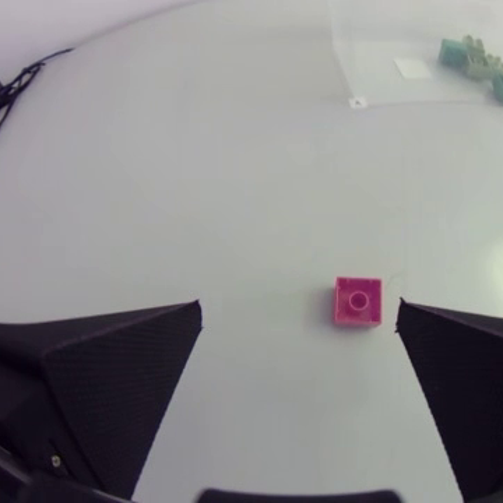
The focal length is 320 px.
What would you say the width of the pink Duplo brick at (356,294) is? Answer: 3.2 cm
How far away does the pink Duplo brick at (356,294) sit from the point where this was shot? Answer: 21.2 cm
